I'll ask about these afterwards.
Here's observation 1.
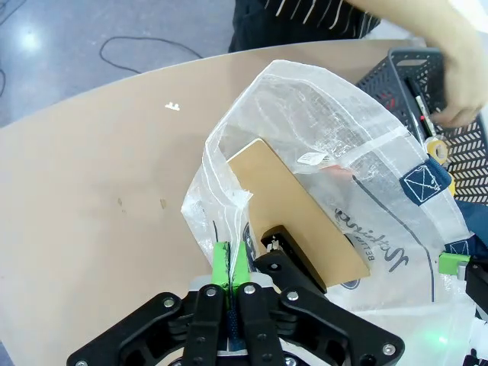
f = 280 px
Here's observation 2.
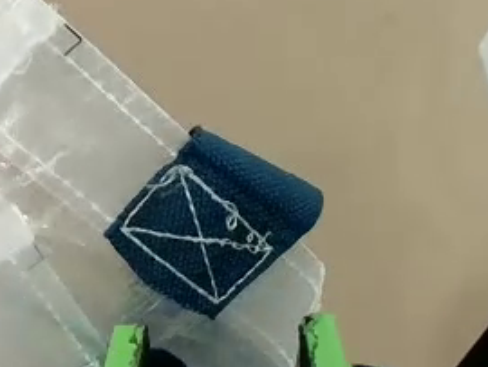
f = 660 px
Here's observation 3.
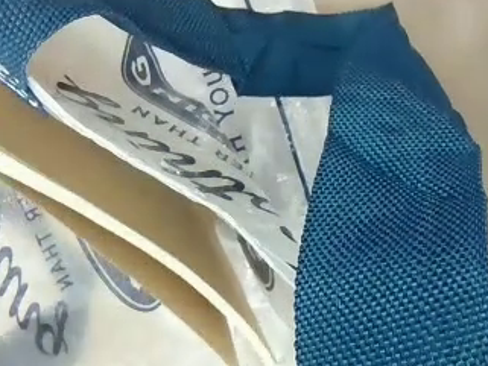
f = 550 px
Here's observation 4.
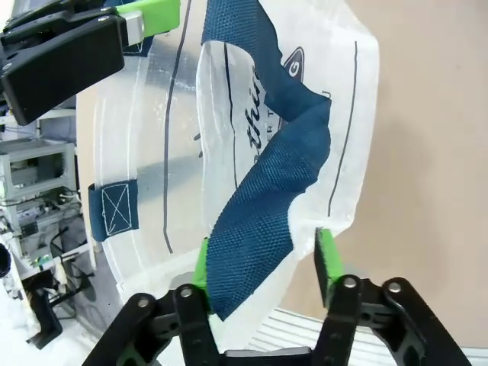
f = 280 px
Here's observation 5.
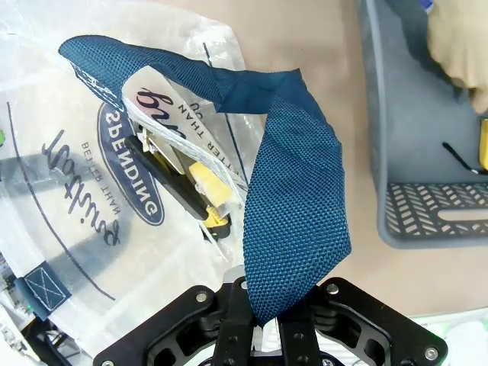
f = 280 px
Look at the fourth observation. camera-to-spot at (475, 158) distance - 10.8 in.
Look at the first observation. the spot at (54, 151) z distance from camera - 13.0 in.
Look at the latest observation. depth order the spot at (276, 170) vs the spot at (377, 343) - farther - The spot at (276, 170).
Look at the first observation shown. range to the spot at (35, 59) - 43.5 in.
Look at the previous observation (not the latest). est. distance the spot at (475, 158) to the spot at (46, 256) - 78.5 in.
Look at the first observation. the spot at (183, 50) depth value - 50.0 in.
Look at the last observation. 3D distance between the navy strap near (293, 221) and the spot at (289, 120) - 2.1 in.
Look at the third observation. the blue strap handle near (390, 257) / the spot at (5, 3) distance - 4.4 in.
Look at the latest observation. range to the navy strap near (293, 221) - 4.1 in.
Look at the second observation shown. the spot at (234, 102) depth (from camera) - 18.2 in.
